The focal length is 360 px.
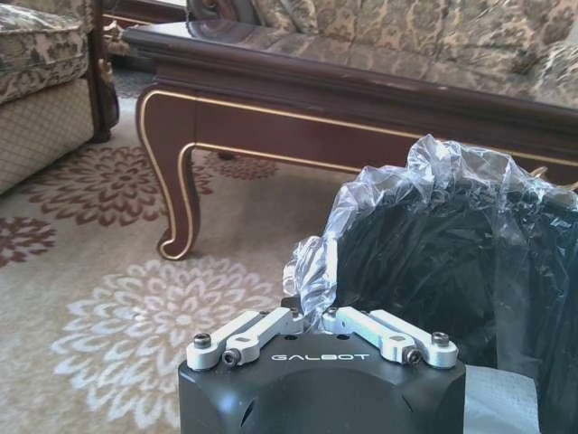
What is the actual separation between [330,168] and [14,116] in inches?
32.98

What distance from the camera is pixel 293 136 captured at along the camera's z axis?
0.721 m

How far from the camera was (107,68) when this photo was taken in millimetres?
1323

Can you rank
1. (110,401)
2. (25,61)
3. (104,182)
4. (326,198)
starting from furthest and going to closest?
(326,198)
(104,182)
(25,61)
(110,401)

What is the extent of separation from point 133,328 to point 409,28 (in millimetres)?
2259

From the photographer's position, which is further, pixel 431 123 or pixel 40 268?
pixel 40 268

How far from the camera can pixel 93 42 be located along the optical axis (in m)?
1.200

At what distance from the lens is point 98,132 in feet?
4.499

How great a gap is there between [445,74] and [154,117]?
634 millimetres

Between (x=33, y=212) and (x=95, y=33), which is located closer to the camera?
(x=33, y=212)

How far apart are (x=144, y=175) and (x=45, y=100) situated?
1.151 feet

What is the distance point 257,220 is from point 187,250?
0.296 m

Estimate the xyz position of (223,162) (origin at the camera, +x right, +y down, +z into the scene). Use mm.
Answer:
(-273, -242, 1457)

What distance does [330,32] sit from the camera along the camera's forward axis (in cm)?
210.0

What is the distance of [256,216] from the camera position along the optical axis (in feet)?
3.732

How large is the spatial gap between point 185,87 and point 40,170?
78.2 centimetres

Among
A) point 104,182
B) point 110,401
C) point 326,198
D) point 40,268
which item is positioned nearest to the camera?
point 110,401

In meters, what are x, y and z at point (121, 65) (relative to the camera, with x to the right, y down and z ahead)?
(-1.229, -1.136, 2.574)

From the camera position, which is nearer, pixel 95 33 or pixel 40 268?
pixel 40 268

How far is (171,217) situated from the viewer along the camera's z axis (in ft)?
2.722

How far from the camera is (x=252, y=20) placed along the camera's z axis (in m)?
1.641

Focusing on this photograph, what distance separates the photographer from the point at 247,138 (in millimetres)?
726

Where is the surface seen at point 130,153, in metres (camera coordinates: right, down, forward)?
(-0.623, -0.266, 1.382)
